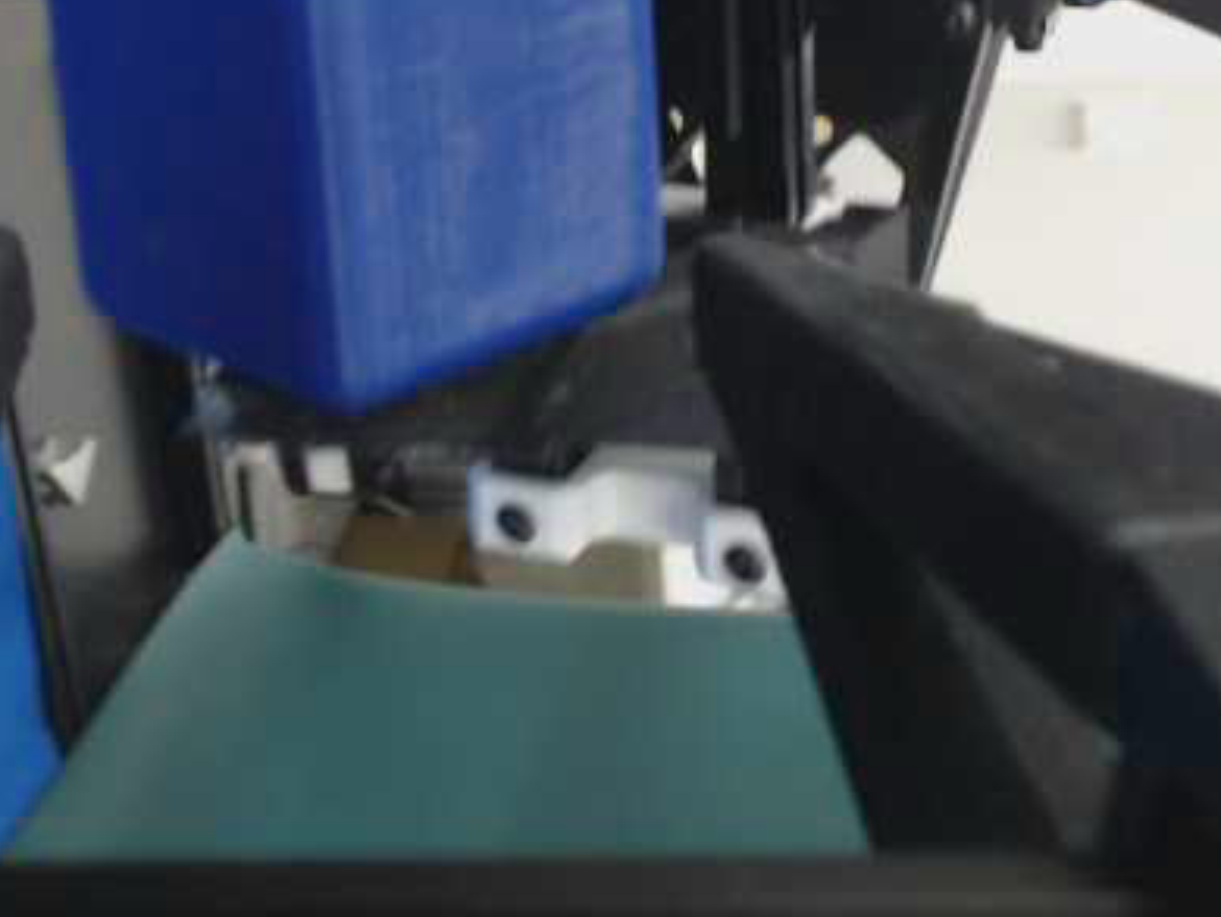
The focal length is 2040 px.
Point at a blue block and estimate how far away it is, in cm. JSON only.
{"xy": [364, 120], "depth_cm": 14.3}
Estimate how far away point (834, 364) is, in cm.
12.7
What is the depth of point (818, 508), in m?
0.141
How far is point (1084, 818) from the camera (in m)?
0.114
